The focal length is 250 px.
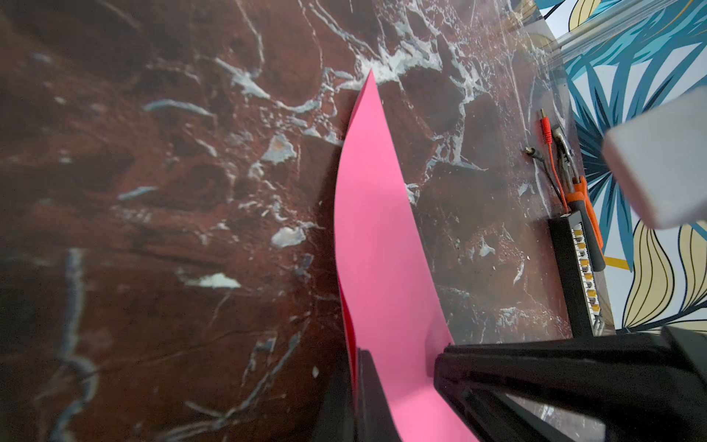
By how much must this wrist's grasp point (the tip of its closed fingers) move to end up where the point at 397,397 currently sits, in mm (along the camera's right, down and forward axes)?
(20, 24, 15)

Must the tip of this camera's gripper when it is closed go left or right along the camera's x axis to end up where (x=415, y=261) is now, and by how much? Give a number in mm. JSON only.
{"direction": "right", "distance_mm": 33}

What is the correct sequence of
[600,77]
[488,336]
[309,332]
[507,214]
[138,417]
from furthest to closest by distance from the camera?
[600,77], [507,214], [488,336], [309,332], [138,417]

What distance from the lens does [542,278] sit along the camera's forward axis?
0.831 feet

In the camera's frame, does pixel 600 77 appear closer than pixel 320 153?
No

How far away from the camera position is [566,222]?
28.2 cm

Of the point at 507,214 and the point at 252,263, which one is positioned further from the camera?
the point at 507,214

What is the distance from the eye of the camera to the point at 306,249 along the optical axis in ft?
0.319

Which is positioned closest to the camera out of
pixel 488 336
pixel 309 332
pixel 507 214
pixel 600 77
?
pixel 309 332

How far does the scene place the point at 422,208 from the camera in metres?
0.146

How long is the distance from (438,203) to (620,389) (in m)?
0.106

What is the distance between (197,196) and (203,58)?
0.149 feet

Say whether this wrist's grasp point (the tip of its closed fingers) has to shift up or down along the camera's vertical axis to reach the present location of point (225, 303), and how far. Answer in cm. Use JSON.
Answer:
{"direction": "up", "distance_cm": 2.6}

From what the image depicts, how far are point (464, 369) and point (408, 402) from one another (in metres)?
0.029

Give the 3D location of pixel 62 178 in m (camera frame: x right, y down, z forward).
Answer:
(-0.071, -0.009, 0.060)

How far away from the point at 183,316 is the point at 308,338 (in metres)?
0.041

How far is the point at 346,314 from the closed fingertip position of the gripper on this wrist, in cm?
1.6

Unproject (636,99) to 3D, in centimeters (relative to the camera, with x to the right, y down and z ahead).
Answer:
(54.9, -21.9, 47.7)

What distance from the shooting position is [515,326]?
0.199 meters

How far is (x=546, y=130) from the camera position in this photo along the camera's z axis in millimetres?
333

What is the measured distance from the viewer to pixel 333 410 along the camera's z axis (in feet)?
0.218

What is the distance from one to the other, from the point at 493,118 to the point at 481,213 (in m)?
0.104

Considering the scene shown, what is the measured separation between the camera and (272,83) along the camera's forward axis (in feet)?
0.324

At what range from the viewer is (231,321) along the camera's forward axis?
0.255 ft

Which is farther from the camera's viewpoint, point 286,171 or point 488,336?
point 488,336

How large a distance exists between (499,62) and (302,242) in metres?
0.303

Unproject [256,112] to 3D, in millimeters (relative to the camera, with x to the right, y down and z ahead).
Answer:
(-36, -38, 93)
